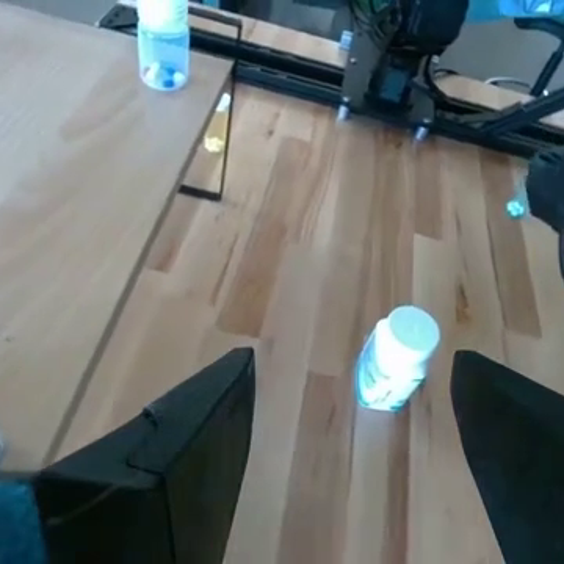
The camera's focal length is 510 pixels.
am i left of the white-capped bottle at <392, 367>
Answer in JSON. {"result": true}
which way in the cam pic up or down so the jaws face the white bottle at <165, 54>
Answer in JSON. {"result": "up"}
Do we move right or left to line up with the white bottle at <165, 54>? Answer in JSON. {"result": "left"}
How far ahead of your fingertips is the white bottle at <165, 54>, counting only the way the gripper faces? (in centimetres) Answer in JSON. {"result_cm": 28}
i need the depth for the white-capped bottle at <392, 367>
(in centimetres) Answer in JSON. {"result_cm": 36}
